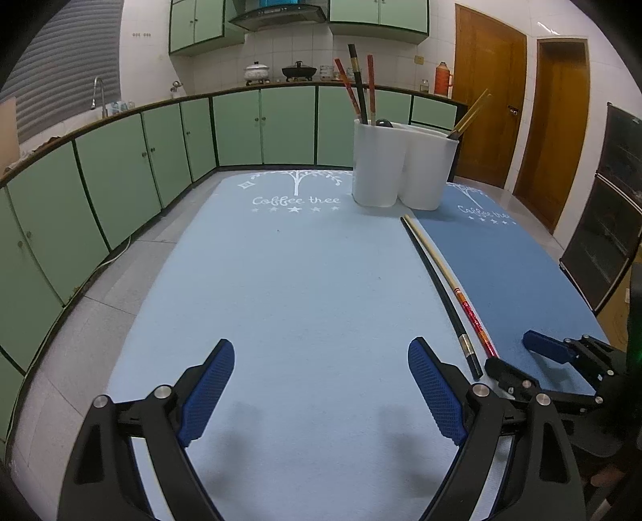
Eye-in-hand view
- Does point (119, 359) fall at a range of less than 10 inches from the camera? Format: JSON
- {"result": true}
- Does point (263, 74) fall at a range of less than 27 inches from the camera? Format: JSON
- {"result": false}
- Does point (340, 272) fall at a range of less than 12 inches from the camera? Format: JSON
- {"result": true}
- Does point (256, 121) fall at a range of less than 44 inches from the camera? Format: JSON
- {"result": false}
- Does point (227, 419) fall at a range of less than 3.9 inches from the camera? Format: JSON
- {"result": false}
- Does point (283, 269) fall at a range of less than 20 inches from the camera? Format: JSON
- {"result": true}
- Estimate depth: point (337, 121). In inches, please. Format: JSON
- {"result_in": 65.7}
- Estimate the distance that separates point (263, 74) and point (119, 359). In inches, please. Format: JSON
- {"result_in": 93.0}
